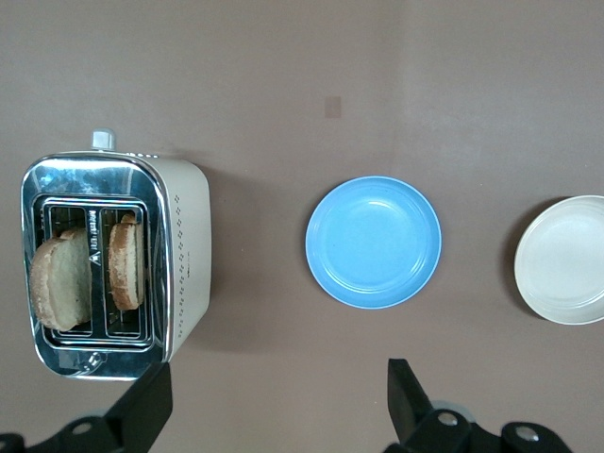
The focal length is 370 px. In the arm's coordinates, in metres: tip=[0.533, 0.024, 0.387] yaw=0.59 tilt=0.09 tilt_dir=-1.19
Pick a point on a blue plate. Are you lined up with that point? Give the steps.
Blue plate: at (374, 240)
Going straight down, the gripper lands at: (303, 226)
Gap right in the image: about 0.106 m
Gap up in the image: about -0.022 m
Image right, in the arm's axes = (cos(yaw), sin(yaw)) = (cos(0.59), sin(0.59)) = (0.831, 0.556)
Image up, in the arm's axes = (-sin(yaw), cos(yaw)) = (-0.556, 0.831)
Move = gap right * image right + gap up * image up = 0.106 * (0.831, 0.556) + (-0.022) * (-0.556, 0.831) = (0.100, 0.041) m
Goal = tip + move = (0.533, 0.024) + (0.100, 0.041) = (0.633, 0.065) m
Length of the move = sqrt(0.100^2 + 0.041^2) = 0.108 m
Lined up (within 0.02 m)? 0.108 >= 0.02, so no
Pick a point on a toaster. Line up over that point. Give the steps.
Toaster: at (72, 189)
Going straight down, the gripper lands at: (303, 226)
Gap right in the image: about -0.225 m
Gap up in the image: about 0.072 m
Image right, in the arm's axes = (cos(yaw), sin(yaw)) = (cos(0.59), sin(0.59)) = (0.831, 0.556)
Image up, in the arm's axes = (-sin(yaw), cos(yaw)) = (-0.556, 0.831)
Move = gap right * image right + gap up * image up = -0.225 * (0.831, 0.556) + 0.072 * (-0.556, 0.831) = (-0.227, -0.065) m
Goal = tip + move = (0.533, 0.024) + (-0.227, -0.065) = (0.306, -0.041) m
Length of the move = sqrt((-0.227)^2 + (-0.065)^2) = 0.236 m
Lined up before moving (within 0.02 m)? 0.236 >= 0.02, so no
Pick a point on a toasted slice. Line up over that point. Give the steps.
Toasted slice: at (59, 274)
Going straight down, the gripper lands at: (303, 226)
Gap right in the image: about -0.239 m
Gap up in the image: about -0.011 m
Image right, in the arm's axes = (cos(yaw), sin(yaw)) = (cos(0.59), sin(0.59)) = (0.831, 0.556)
Image up, in the arm's axes = (-sin(yaw), cos(yaw)) = (-0.556, 0.831)
Move = gap right * image right + gap up * image up = -0.239 * (0.831, 0.556) + (-0.011) * (-0.556, 0.831) = (-0.192, -0.142) m
Goal = tip + move = (0.533, 0.024) + (-0.192, -0.142) = (0.341, -0.118) m
Length of the move = sqrt((-0.192)^2 + (-0.142)^2) = 0.239 m
Lined up before moving (within 0.02 m)? 0.239 >= 0.02, so no
